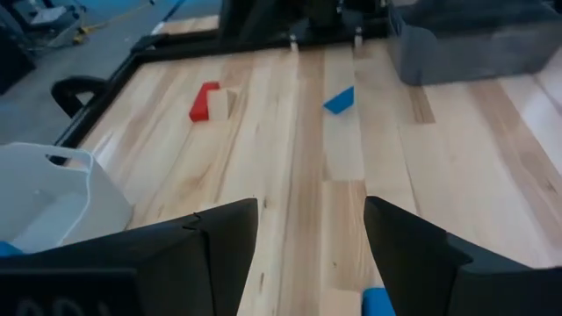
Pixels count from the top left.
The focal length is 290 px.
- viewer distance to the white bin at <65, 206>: 13.2 in
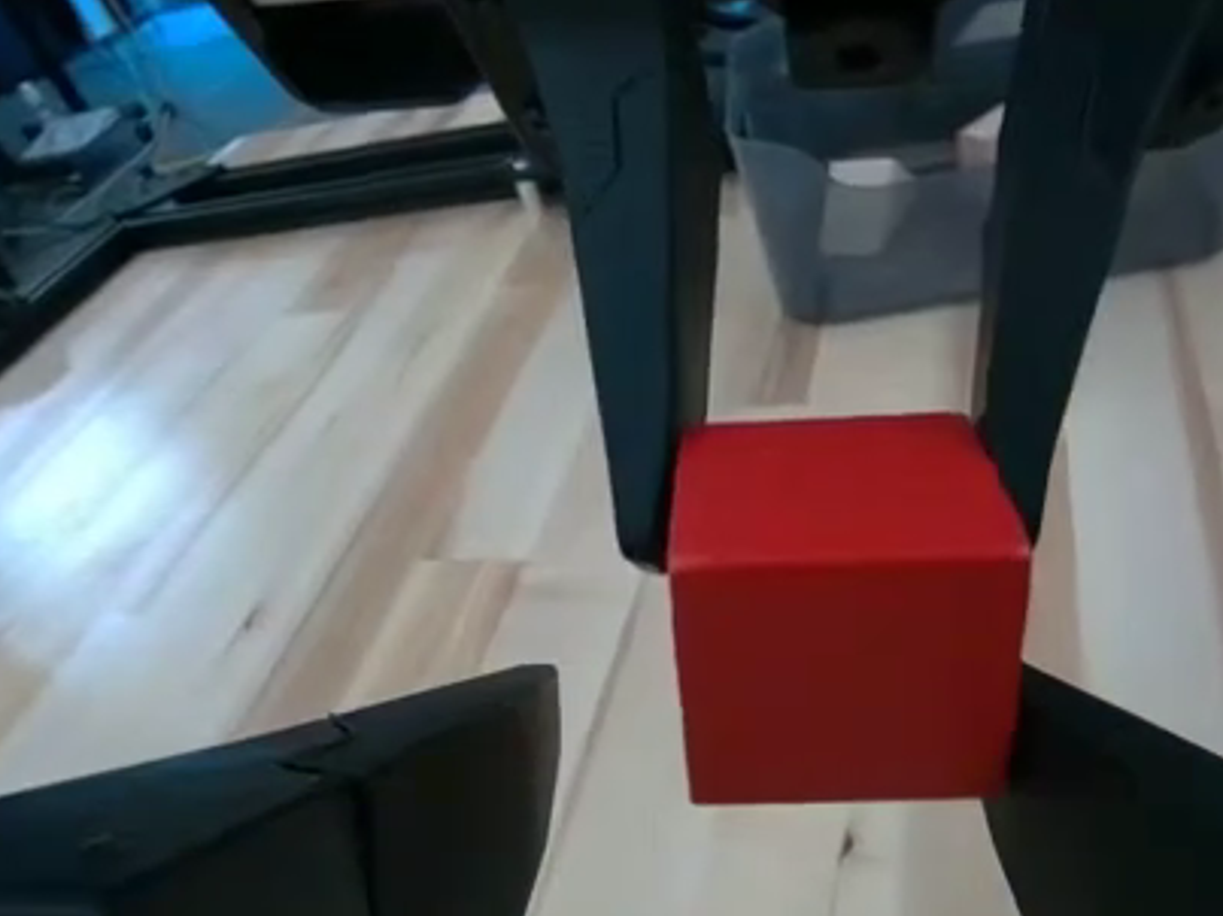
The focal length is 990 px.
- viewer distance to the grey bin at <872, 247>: 15.1 in
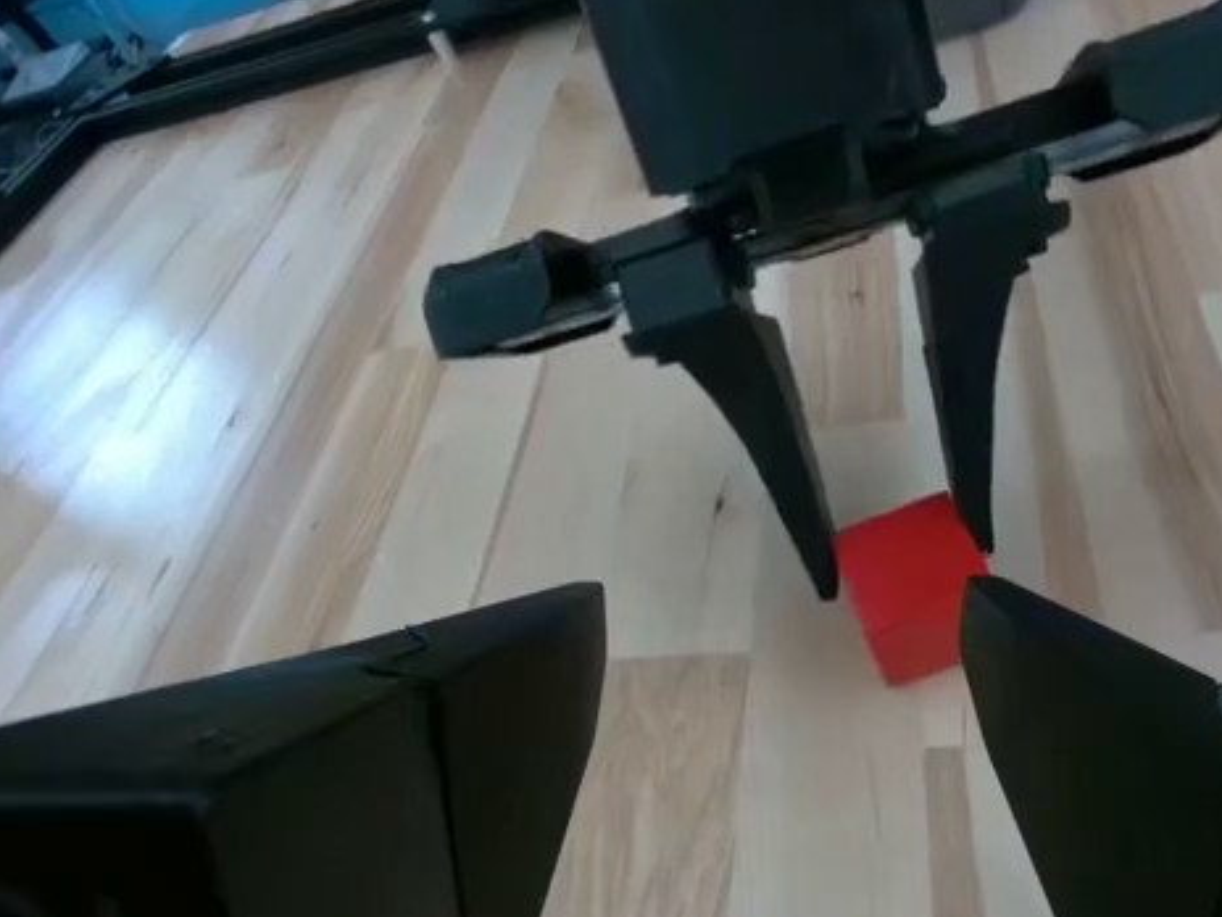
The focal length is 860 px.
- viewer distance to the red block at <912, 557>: 7.8 in
